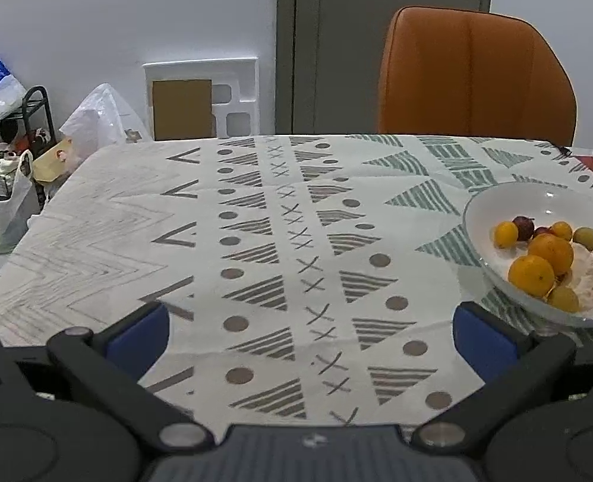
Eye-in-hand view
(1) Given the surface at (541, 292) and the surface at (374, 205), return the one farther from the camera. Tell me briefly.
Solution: the surface at (374, 205)
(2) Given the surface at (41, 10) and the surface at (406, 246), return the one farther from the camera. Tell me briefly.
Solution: the surface at (41, 10)
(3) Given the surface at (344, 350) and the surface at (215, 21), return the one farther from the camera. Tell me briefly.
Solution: the surface at (215, 21)
